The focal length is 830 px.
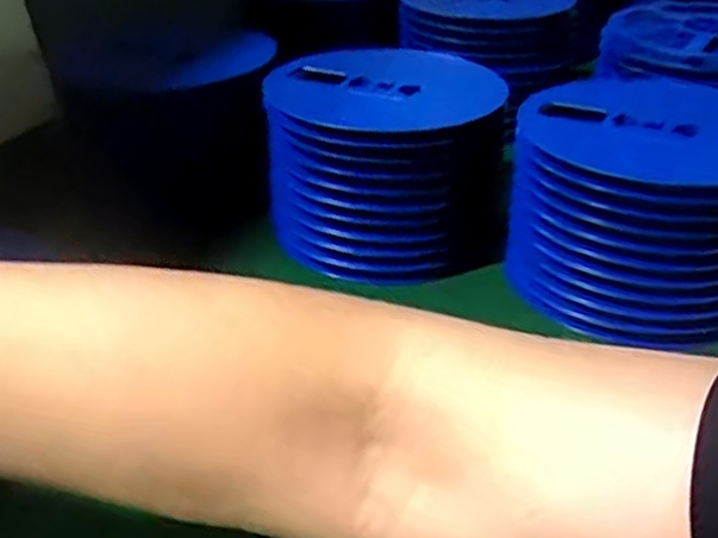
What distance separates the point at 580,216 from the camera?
515 mm

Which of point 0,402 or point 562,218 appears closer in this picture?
point 0,402

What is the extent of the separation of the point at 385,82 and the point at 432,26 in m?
0.239

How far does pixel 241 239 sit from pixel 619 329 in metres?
0.364

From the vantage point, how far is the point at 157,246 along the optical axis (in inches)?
31.11

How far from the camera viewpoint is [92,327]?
240 millimetres

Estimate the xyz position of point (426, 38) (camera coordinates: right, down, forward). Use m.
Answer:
(0.069, -0.235, 0.850)

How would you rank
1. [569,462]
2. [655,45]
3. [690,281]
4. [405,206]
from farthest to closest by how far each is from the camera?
[655,45]
[405,206]
[690,281]
[569,462]

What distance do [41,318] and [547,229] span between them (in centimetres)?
36.7

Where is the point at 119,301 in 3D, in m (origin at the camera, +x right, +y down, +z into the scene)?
(-0.071, 0.010, 0.244)

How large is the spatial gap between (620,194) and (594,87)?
0.154 metres

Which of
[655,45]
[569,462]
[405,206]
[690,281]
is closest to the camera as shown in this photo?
[569,462]

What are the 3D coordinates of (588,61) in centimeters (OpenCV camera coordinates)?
(23.3, -21.1, 84.9)

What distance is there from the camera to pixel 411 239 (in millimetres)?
582

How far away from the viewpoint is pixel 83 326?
241mm

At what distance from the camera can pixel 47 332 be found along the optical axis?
241mm

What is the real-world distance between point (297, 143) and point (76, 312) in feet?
1.142

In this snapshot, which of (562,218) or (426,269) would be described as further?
(426,269)

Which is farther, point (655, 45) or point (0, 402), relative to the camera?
point (655, 45)

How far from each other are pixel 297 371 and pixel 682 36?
600 mm

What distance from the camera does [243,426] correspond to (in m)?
0.239

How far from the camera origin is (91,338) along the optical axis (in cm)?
23.8

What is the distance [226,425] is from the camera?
23.9 centimetres
